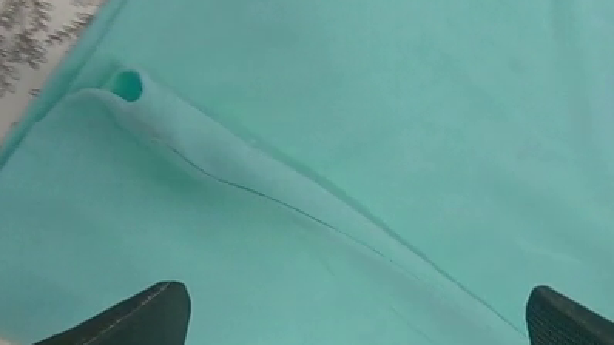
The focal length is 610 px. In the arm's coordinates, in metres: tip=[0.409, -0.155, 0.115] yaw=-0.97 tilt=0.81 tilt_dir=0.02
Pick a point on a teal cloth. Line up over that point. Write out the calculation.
Teal cloth: pixel (386, 93)
Spot straight below the gripper: (226, 222)
Offset right in the image ≈ 0.070 m
Offset up in the image ≈ 0.049 m
Image right, in the arm's axes = (cos(yaw), sin(yaw)) = (cos(-0.97), sin(-0.97)) = (0.565, -0.825)
Image up, in the arm's axes = (-sin(yaw), cos(yaw)) = (0.825, 0.565)
Move = offset right · image right + offset up · image up = 0.070 · (0.565, -0.825) + 0.049 · (0.825, 0.565) = (0.080, -0.030) m
New position = tip + move = (0.409, -0.155) + (0.080, -0.030) = (0.489, -0.185) m
Distance to move = √(0.080² + (-0.030)²) = 0.085 m
Lined up to begin with (within 0.02 m)? 0.085 ≥ 0.02, so no
